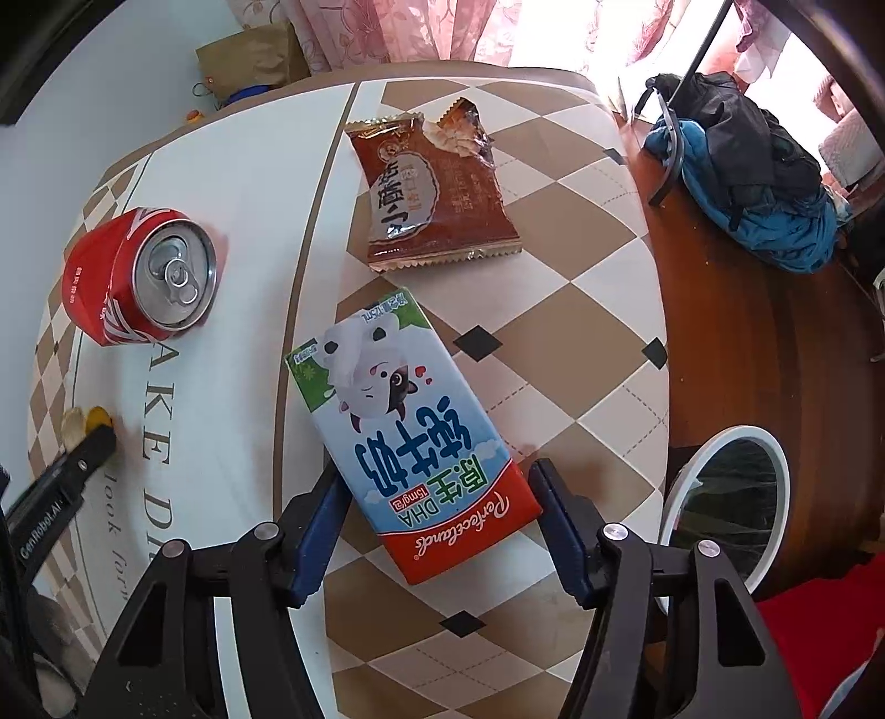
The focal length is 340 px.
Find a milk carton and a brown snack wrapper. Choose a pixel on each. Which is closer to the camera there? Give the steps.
Milk carton: at (418, 437), depth ≈ 9.3 cm
Brown snack wrapper: at (429, 194), depth ≈ 12.4 cm
Depths: 9.3 < 12.4
Closer to the camera: milk carton
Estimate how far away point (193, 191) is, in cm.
15.7
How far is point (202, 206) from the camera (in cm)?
15.3
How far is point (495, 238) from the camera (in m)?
0.125
